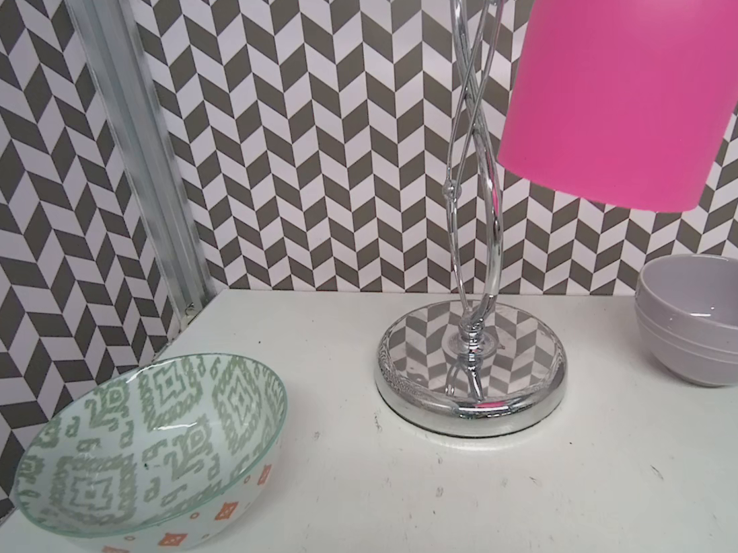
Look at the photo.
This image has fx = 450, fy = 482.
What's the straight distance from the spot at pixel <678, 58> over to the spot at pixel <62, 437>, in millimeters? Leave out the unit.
345

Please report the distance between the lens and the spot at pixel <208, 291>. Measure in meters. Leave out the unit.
0.534

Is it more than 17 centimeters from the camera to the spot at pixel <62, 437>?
yes

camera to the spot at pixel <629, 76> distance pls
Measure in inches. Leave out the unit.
6.0

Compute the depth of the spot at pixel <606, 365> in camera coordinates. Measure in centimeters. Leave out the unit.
35.1

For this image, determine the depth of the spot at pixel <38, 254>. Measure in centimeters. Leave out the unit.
36.3

